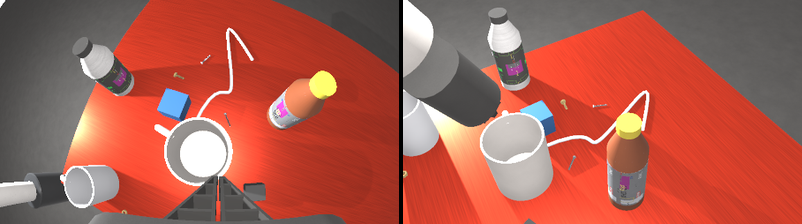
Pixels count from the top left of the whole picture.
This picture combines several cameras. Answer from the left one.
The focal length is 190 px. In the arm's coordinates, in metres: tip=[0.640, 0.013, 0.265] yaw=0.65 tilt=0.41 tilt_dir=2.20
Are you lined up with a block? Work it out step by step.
Block: at (255, 190)
Going straight down, the gripper lands at: (217, 168)
Offset right in the picture ≈ 0.063 m
Offset up in the picture ≈ -0.035 m
Picture right, in the arm's axes = (cos(yaw), sin(yaw)) = (cos(0.65), sin(0.65)) = (0.796, 0.605)
Picture up, in the arm's axes = (-sin(yaw), cos(yaw)) = (-0.605, 0.796)
Move = offset right · picture right + offset up · picture up = 0.063 · (0.796, 0.605) + (-0.035) · (-0.605, 0.796) = (0.071, 0.010) m
Target = tip + move = (0.640, 0.013) + (0.071, 0.010) = (0.711, 0.023) m
Distance to move = √(0.071² + 0.010²) = 0.072 m
Lined up (within 0.02 m)? 0.072 ≥ 0.02, so no
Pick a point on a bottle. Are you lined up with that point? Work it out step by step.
Bottle: at (301, 100)
Going straight down, the gripper lands at: (217, 168)
Offset right in the picture ≈ 0.101 m
Offset up in the picture ≈ 0.088 m
Picture right, in the arm's axes = (cos(yaw), sin(yaw)) = (cos(0.65), sin(0.65)) = (0.796, 0.605)
Picture up, in the arm's axes = (-sin(yaw), cos(yaw)) = (-0.605, 0.796)
Move = offset right · picture right + offset up · picture up = 0.101 · (0.796, 0.605) + 0.088 · (-0.605, 0.796) = (0.027, 0.131) m
Target = tip + move = (0.640, 0.013) + (0.027, 0.131) = (0.667, 0.144) m
Distance to move = √(0.027² + 0.131²) = 0.134 m
Lined up (within 0.02 m)? 0.134 ≥ 0.02, so no
